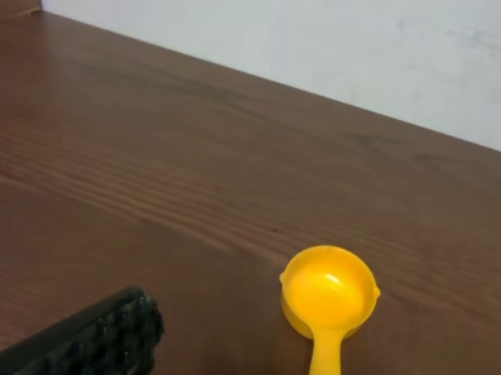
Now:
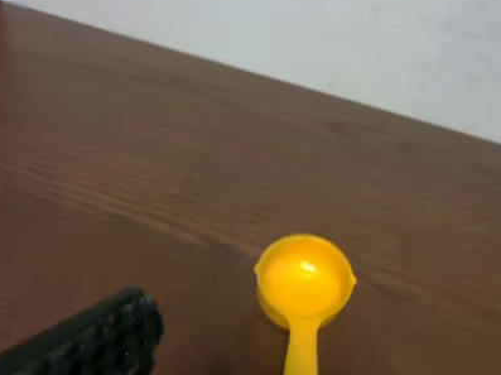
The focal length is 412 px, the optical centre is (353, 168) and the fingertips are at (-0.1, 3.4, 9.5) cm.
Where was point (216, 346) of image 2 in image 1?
[240, 352]
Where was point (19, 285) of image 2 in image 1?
[55, 284]
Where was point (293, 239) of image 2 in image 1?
[318, 250]
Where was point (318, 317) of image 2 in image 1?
[342, 329]
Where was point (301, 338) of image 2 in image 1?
[325, 349]
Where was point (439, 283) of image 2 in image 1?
[461, 298]
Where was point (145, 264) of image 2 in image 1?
[173, 268]
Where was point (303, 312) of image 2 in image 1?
[327, 323]
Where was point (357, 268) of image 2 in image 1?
[380, 280]
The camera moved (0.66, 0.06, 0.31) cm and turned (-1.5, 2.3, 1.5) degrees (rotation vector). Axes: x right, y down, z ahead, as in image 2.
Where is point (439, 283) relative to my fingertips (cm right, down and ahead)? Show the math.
In image 1: (461, 298)
Lens distortion: small
With the camera's turn undone = (461, 298) rotated by (1.5, -2.3, -1.5) degrees = (446, 282)
Parallax in x = 446 − 439 = 7 px, too small to triangulate
Depth ≈ 34.1 cm
Right of the camera = (x − centre x) × depth / focal length = (439 − 353) × 34.1 / 412 = 7.1 cm
Down from the camera = (y − centre y) × depth / focal length = (283 − 168) × 34.1 / 412 = 9.5 cm
From the fingertips = (right, down, depth) − fingertips = (7.1, 9.5, 34.1) − (-0.1, 3.4, 9.5) = (7.2, 6.1, 24.6) cm
If I closed now, would that point be between the fingertips? no
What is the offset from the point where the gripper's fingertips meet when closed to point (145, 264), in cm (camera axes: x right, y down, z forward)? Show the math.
In image 1: (173, 268)
Lens distortion: small
With the camera's turn undone = (173, 268) rotated by (1.5, -2.3, -1.5) degrees = (157, 263)
Parallax in x = 157 − 145 = 12 px
Pixels from centre = 157 − 353 = -196 px
Depth = (focal length × move right − pixels from centre × move ahead) / parallax = (412 × 0.66 − (-196) × 0.31) / 12 = (271.92 − (-60.76)) / 12 = 332.68 / 12 = 27.7 cm
Right of the camera ≈ -14.1 cm
Down from the camera ≈ 6.6 cm
From the fingertips = (right, down, depth) − fingertips = (-14.1, 6.6, 27.7) − (-0.1, 3.4, 9.5) = (-14.0, 3.2, 18.2) cm
If I closed now, would that point be between the fingertips? no
